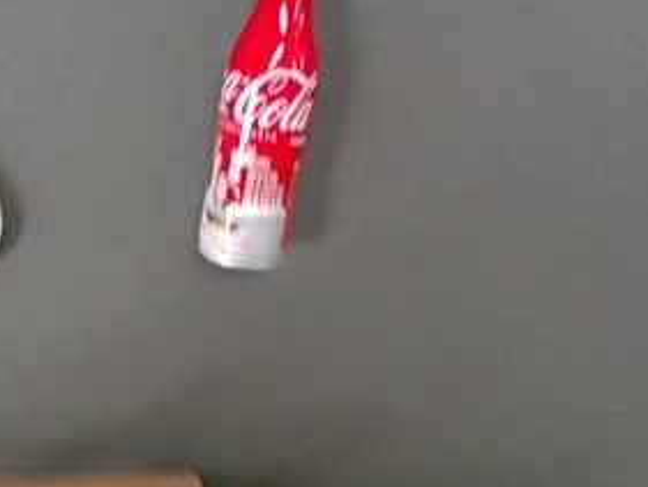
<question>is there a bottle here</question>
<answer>yes</answer>
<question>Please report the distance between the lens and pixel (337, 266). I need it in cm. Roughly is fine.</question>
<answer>56</answer>
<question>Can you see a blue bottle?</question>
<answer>no</answer>
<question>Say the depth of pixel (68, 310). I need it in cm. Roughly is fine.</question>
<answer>57</answer>
